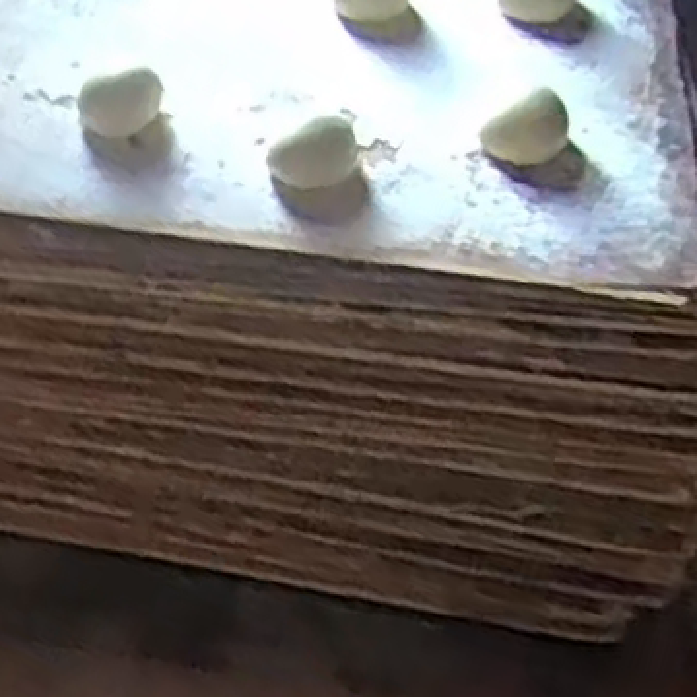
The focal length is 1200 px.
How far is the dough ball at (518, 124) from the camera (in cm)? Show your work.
Edges: (479, 130), (569, 130)
Physical size ≈ 3.3 cm
Size in the image = 569 - 479 = 90 px
Distance = focal length · physical size / size in the image = 1200 · 3.3 / 90 = 44.0 cm
